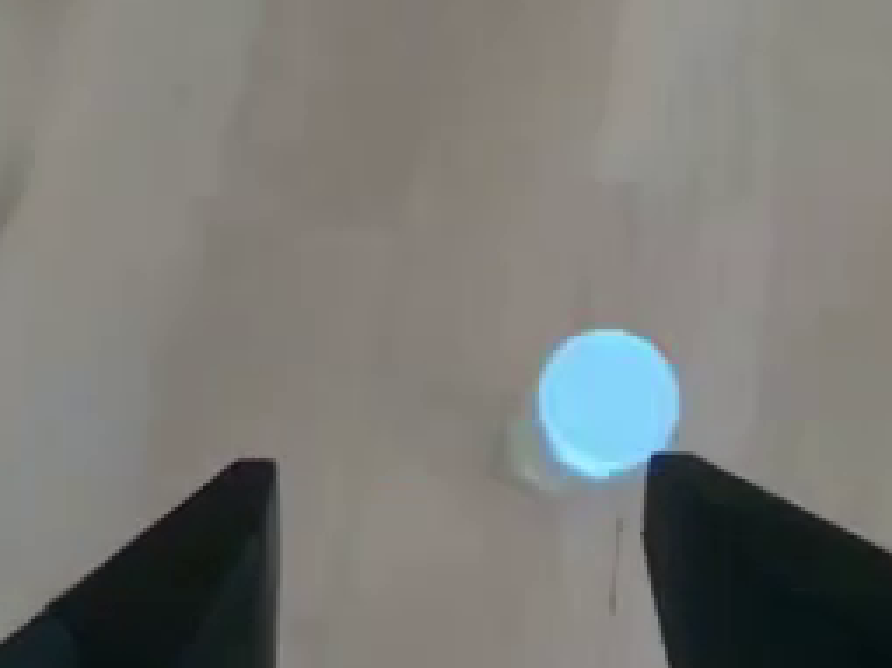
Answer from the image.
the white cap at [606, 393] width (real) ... 2.8 centimeters
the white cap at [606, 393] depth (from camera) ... 21.4 centimeters
